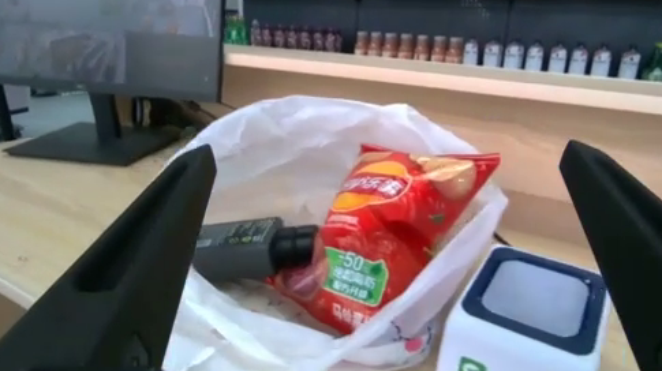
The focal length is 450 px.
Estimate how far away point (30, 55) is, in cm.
73.1
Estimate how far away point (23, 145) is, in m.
0.77
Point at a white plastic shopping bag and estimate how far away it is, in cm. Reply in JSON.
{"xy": [251, 338], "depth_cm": 30.9}
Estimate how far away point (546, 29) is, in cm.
178.9
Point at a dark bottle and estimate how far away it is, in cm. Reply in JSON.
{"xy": [245, 247], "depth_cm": 39.5}
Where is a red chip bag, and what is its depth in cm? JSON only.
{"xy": [393, 238], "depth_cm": 36.2}
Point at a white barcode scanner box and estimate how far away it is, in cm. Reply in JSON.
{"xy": [523, 326], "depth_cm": 29.1}
